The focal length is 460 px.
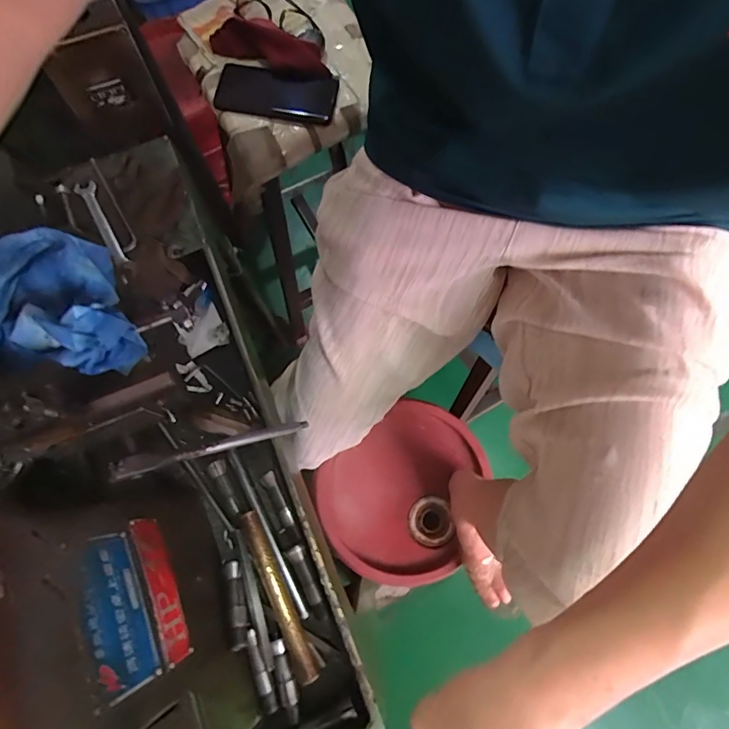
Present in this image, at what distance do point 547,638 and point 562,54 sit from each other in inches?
10.24

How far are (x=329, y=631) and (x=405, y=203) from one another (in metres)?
0.415

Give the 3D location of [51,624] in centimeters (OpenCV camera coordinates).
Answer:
(-17.7, 14.7, 26.0)

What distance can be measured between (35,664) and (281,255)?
2.488ft

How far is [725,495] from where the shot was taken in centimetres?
18.8

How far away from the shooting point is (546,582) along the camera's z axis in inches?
13.84

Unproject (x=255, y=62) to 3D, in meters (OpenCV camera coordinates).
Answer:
(-0.158, -0.439, 0.669)

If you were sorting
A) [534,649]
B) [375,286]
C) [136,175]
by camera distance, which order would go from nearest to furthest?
1. [534,649]
2. [375,286]
3. [136,175]

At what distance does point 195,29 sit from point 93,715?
781mm

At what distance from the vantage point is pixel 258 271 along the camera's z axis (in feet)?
4.334

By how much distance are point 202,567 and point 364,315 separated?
0.296m

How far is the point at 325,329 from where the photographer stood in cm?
49.3

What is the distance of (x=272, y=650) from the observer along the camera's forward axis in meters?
0.431

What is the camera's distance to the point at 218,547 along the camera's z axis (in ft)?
1.574

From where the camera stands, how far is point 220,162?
1.143 metres

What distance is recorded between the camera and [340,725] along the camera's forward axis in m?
0.414

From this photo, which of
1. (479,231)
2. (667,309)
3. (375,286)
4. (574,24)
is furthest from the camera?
(375,286)

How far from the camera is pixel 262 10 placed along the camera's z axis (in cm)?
66.0

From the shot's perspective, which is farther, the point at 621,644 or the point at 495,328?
the point at 495,328

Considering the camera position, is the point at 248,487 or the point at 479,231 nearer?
the point at 479,231

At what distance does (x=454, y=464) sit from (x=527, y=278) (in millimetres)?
435

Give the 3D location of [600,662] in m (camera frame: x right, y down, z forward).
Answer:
(0.099, 0.125, 0.192)
